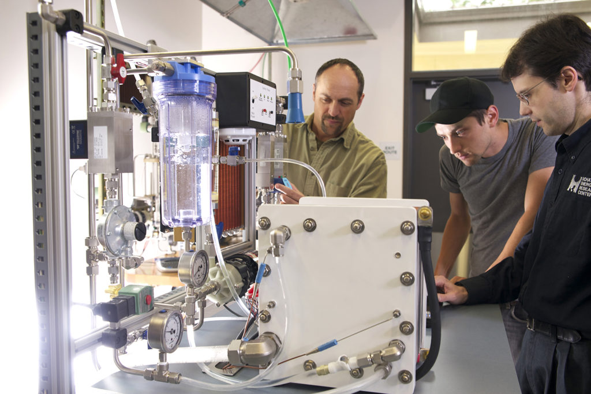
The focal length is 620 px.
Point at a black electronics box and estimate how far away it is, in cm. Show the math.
Position in the image: (246, 101)
Edges: (216, 82), (276, 120)
Size in pixels = √((276 - 216)² + (120 - 82)²) = 71 px
True size ≈ 15.7 cm
Depth = focal length · true size / size in pixels = 620 · 15.7 / 71 = 137.1 cm
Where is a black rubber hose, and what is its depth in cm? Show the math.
Position in the image: (430, 299)
Edges: (426, 226), (430, 368)
Size in pixels = √((430 - 426)² + (368 - 226)²) = 142 px
True size ≈ 25.5 cm
Depth = focal length · true size / size in pixels = 620 · 25.5 / 142 = 111.3 cm
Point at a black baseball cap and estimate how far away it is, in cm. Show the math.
Position in the image: (456, 101)
Edges: (415, 127), (486, 85)
Size in pixels = √((486 - 415)² + (127 - 85)²) = 82 px
True size ≈ 26.5 cm
Depth = focal length · true size / size in pixels = 620 · 26.5 / 82 = 200.4 cm
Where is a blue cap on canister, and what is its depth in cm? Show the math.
Position in the image: (186, 72)
Edges: (154, 77), (214, 78)
Size in pixels = √((214 - 154)² + (78 - 77)²) = 60 px
True size ≈ 11.6 cm
Depth = focal length · true size / size in pixels = 620 · 11.6 / 60 = 119.9 cm
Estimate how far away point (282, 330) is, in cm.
117.6
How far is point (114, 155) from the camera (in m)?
1.232
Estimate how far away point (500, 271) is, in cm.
166.7
